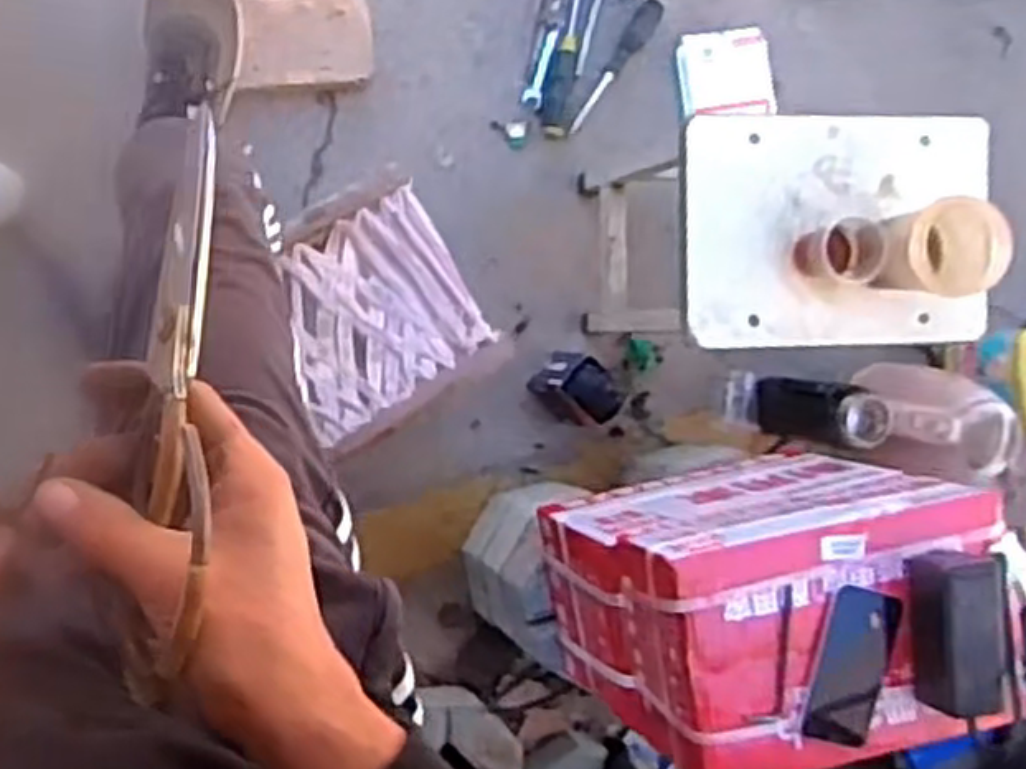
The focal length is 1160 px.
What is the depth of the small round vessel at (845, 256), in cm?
113.2
